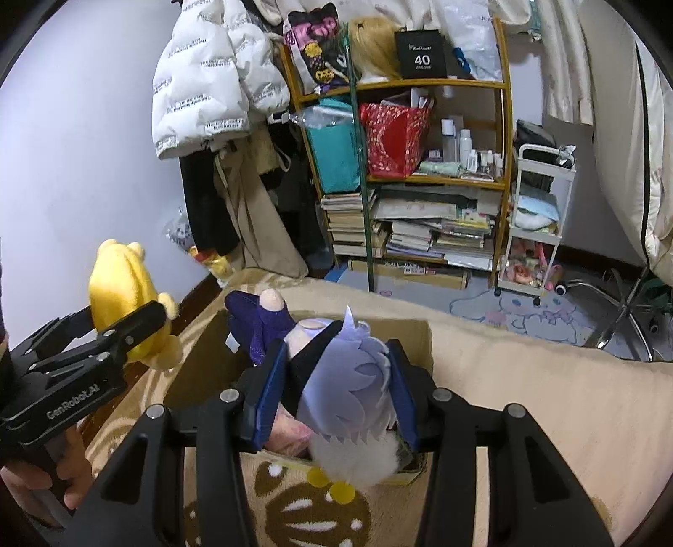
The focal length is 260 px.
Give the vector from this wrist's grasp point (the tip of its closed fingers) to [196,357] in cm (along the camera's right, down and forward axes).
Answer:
(-15.8, 5.2, 12.3)

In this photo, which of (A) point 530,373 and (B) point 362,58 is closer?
(A) point 530,373

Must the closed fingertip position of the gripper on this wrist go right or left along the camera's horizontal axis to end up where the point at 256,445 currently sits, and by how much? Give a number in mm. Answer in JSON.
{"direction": "left", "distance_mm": 24}

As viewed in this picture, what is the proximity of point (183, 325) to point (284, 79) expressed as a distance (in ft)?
3.876

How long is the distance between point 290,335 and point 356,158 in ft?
2.567

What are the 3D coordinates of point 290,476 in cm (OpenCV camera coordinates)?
(-5.1, 22.0, 22.5)

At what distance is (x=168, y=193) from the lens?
3.063ft

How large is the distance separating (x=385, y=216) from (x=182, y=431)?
3.058ft

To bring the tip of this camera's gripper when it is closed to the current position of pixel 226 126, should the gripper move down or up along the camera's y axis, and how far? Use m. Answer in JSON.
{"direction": "up", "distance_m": 0.455}

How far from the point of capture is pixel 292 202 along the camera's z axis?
3.509ft

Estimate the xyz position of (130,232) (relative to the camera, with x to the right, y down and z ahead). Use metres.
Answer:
(-0.867, -0.198, 0.831)

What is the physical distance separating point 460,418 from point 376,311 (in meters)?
0.367

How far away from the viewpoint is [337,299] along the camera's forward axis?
0.463 meters

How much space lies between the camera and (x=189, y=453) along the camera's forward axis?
24.5 centimetres

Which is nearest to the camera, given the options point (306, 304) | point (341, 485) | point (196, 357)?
point (341, 485)

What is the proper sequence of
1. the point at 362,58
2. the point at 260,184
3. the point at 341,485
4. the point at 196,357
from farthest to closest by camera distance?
the point at 260,184
the point at 362,58
the point at 196,357
the point at 341,485

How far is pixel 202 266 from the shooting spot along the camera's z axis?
120.0 centimetres

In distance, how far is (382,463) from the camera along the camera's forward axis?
12.2 centimetres

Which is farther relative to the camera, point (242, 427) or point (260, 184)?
point (260, 184)

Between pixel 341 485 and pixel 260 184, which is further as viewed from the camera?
pixel 260 184

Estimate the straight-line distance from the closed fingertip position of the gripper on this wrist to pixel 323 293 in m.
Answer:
0.355

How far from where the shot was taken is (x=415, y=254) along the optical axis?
974mm

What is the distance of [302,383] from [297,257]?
1.022 metres

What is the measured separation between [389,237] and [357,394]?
3.125 feet

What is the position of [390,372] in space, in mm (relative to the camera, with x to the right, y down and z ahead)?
(24, 40, 105)

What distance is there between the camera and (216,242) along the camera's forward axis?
0.959 m

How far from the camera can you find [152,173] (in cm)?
84.6
